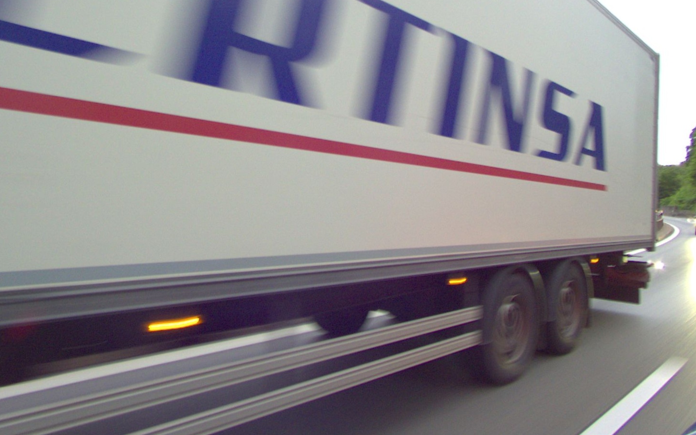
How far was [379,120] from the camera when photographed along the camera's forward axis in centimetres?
297

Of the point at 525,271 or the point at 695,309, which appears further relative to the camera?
the point at 695,309

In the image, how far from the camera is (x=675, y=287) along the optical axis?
10275 mm

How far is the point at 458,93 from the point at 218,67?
6.60 ft

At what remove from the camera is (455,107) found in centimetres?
354

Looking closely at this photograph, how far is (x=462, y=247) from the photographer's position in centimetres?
350

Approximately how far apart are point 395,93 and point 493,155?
1.27 meters

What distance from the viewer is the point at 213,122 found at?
2140 millimetres

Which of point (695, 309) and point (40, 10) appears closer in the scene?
point (40, 10)

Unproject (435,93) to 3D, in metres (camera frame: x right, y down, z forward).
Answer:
(0.60, -0.83, 3.37)

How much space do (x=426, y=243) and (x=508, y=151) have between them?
1.44 meters

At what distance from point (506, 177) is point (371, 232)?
1725 mm

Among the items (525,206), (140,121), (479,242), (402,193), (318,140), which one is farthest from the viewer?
(525,206)

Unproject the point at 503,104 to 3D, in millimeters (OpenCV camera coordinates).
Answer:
(1273, -898, 4041)

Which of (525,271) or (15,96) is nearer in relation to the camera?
(15,96)

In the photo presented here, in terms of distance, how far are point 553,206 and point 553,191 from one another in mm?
145

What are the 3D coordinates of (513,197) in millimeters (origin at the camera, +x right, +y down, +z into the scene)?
(1413, -170, 4229)

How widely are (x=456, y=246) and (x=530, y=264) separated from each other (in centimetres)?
175

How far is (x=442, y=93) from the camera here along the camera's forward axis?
3.45 metres

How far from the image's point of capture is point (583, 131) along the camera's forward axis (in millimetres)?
5350

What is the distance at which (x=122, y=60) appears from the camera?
1797 mm

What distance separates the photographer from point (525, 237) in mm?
4170

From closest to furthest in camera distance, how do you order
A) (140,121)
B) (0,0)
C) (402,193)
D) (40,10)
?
(0,0)
(40,10)
(140,121)
(402,193)
